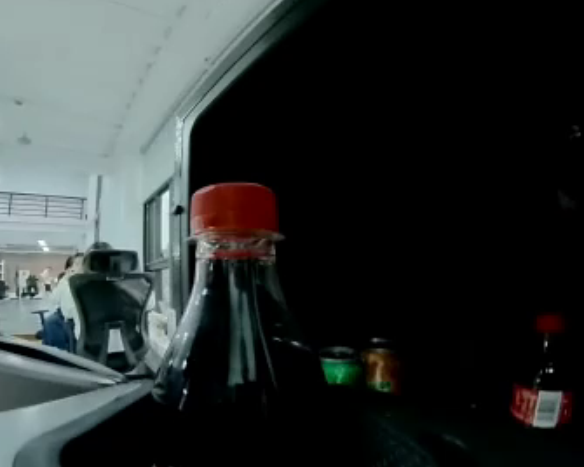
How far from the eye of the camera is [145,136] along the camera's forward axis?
269.2cm

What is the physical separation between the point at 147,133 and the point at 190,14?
151.2 cm

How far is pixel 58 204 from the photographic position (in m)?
3.755

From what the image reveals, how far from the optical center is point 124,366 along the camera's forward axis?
1288 millimetres

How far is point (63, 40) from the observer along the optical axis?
1.407 metres

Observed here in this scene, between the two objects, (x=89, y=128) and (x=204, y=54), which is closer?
(x=204, y=54)

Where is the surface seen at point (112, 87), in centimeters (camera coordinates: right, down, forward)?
(-176.3, -155.6, 213.9)

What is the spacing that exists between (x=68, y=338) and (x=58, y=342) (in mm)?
121

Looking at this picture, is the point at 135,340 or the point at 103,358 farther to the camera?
the point at 135,340

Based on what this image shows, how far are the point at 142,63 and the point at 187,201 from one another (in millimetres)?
2670

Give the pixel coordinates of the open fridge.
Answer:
[518, 157]

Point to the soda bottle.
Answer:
[234,403]

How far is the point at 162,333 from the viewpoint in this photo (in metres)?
1.944

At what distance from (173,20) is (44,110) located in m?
1.898

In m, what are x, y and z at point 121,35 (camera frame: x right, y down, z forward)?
(-1.306, -1.679, 1.608)

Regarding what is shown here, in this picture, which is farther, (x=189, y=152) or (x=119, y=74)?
(x=119, y=74)

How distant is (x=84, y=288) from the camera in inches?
43.16

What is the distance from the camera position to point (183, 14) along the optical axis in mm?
1575

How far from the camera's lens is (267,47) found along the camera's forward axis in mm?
142
